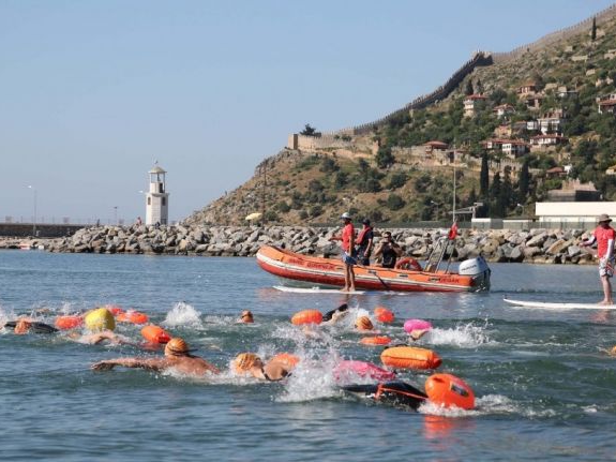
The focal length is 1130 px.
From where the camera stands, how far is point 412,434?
1143cm

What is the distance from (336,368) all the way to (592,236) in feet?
39.5

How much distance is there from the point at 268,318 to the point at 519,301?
6808mm

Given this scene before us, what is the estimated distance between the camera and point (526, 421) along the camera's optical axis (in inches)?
480

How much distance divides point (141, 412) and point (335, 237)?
17220 millimetres

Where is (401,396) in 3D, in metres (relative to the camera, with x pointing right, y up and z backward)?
(1.04, -1.85, -12.69)

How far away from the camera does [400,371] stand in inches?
594

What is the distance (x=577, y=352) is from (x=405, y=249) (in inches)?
1943

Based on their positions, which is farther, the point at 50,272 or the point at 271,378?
the point at 50,272

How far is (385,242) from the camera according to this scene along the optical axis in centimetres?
3039

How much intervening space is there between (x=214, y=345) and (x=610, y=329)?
7592 mm

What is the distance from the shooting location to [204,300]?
1181 inches

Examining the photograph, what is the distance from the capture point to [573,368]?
15708 mm

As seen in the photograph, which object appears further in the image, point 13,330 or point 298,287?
point 298,287

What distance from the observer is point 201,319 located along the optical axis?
72.6ft

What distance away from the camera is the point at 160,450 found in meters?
10.7

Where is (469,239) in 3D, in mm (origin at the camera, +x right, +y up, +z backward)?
(9798, -519, -68701)

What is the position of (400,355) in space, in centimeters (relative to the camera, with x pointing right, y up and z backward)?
(124, -167, -1525)

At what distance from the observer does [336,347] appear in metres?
17.7

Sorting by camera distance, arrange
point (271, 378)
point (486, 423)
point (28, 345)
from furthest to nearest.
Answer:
1. point (28, 345)
2. point (271, 378)
3. point (486, 423)

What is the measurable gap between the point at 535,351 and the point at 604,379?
9.27 ft

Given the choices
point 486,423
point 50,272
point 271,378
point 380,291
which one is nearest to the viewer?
point 486,423

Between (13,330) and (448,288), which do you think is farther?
(448,288)
